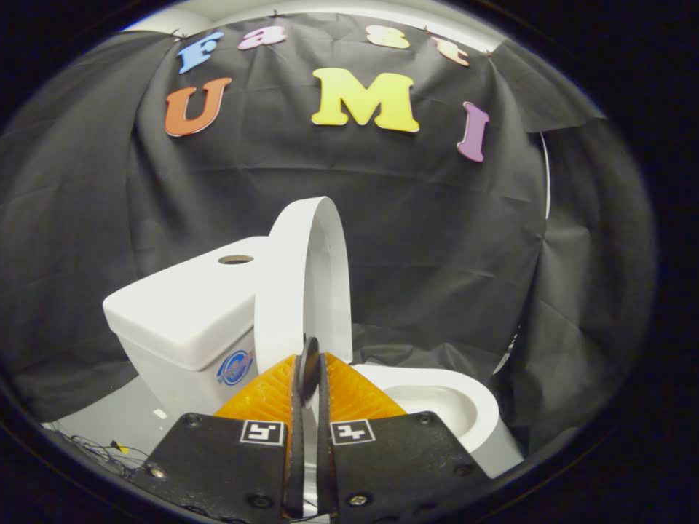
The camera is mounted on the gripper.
camera distance difference the spot at pixel x=467, y=290 vs the spot at pixel x=319, y=126 - 10.7 in
the spot at pixel x=409, y=175/the tank seen at x=183, y=314 farther from lens - The spot at pixel x=409, y=175
the white toilet lid seen at x=285, y=291 camera range - 5.4 in
the spot at pixel x=392, y=108 camera depth - 27.4 in
sensor-to-spot at pixel x=335, y=188 distance - 33.2 in
sensor-to-spot at pixel x=287, y=114 distance - 28.1 in
the spot at pixel x=191, y=348 depth - 4.7 in
